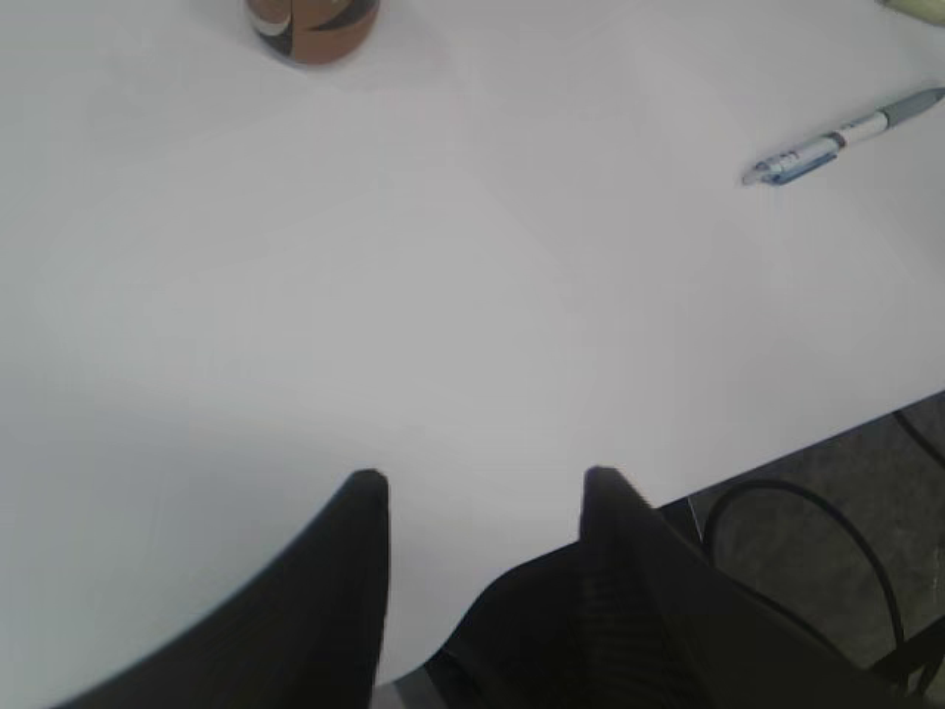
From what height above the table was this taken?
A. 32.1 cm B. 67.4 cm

A

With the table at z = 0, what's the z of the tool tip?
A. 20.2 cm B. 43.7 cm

A

